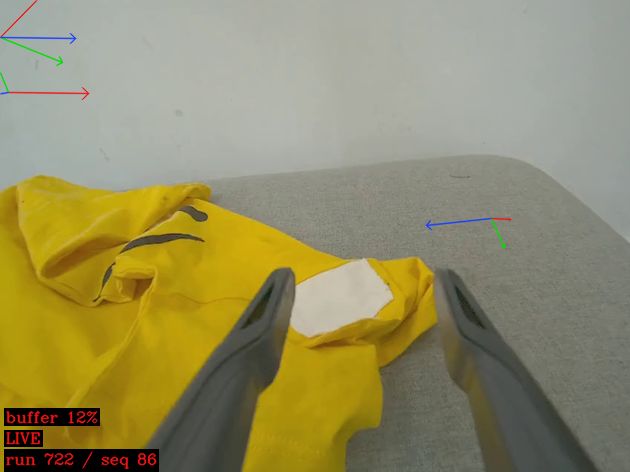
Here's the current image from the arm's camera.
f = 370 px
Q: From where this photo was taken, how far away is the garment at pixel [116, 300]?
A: around 243 mm
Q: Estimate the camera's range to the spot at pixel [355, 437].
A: around 169 mm
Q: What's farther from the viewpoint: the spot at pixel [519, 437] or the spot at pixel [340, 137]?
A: the spot at pixel [340, 137]
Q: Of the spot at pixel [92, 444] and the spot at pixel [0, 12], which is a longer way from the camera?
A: the spot at pixel [0, 12]
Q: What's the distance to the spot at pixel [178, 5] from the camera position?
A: around 440 mm
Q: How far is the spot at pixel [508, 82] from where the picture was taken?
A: around 472 mm
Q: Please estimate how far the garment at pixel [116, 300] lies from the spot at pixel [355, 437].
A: around 167 mm
